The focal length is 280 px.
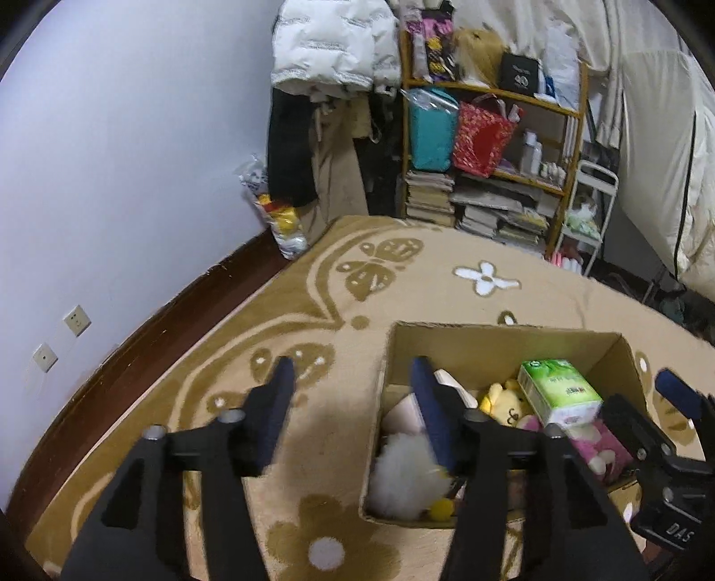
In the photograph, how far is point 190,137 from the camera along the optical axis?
75.6 cm

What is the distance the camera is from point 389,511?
115mm

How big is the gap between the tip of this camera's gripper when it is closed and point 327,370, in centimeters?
17.9

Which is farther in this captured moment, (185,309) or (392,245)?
(185,309)

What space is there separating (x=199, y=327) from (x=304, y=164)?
76.6 centimetres

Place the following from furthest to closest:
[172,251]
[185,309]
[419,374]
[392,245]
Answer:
[185,309]
[172,251]
[392,245]
[419,374]

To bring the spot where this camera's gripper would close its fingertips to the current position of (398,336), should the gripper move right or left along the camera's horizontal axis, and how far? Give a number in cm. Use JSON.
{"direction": "right", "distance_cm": 3.6}

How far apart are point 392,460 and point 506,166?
1.144m

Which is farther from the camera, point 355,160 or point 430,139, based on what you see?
point 355,160

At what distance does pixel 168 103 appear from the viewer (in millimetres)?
617

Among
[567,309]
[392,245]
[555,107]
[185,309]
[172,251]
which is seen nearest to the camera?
[567,309]

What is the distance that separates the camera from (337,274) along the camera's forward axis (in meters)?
0.450

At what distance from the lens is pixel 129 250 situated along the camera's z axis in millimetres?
721

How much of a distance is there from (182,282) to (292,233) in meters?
0.510

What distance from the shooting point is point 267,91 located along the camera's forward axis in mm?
919

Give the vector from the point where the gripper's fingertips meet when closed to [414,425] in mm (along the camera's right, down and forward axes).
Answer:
(47, 68, 61)

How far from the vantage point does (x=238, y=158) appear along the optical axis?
96.9 centimetres

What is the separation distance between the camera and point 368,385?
282 millimetres

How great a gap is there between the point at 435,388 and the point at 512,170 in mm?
1119

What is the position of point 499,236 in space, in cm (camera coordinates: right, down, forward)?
(61.9, -23.4, 104.2)

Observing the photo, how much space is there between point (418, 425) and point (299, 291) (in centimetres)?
28.8

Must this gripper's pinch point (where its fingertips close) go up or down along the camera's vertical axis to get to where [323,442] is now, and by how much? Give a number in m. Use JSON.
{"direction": "down", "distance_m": 0.111}

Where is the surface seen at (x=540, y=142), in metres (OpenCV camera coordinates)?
(0.797, -0.637, 0.847)

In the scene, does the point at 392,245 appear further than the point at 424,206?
No

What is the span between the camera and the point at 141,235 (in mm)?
744

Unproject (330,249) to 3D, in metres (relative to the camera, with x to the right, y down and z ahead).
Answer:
(-0.043, -0.080, 0.519)

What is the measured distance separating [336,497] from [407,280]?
313 mm
